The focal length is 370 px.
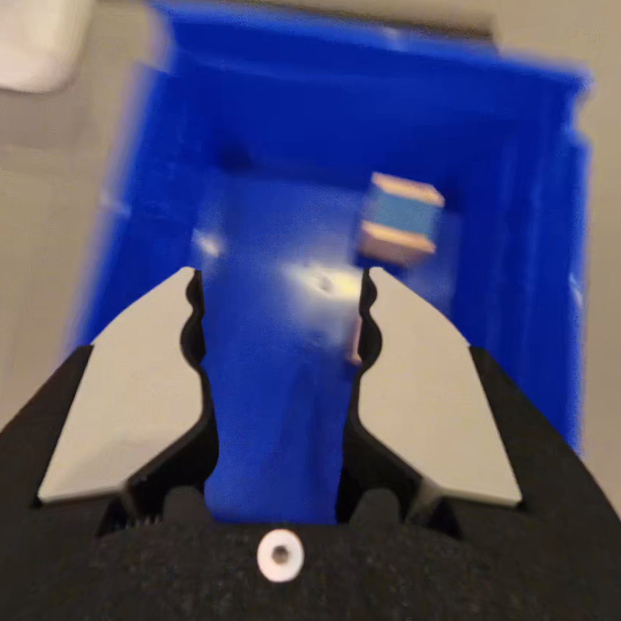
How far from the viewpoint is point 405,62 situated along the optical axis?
18.7 cm

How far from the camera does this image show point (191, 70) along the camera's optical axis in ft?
0.66

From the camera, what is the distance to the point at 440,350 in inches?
3.65

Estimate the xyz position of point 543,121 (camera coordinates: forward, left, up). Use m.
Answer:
(0.202, -0.121, 0.100)

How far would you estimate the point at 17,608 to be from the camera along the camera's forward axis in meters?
0.04

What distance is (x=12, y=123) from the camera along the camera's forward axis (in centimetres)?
26.7

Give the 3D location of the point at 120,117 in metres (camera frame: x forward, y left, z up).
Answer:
(0.274, 0.149, 0.151)

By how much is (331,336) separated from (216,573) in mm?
213

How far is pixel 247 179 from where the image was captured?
272mm

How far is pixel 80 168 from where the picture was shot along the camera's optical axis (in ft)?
0.87

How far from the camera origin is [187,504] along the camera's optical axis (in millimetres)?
58

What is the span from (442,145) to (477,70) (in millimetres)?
53

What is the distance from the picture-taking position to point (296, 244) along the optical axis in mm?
267

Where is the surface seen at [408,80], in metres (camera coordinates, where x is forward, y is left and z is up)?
(0.196, -0.050, 0.122)
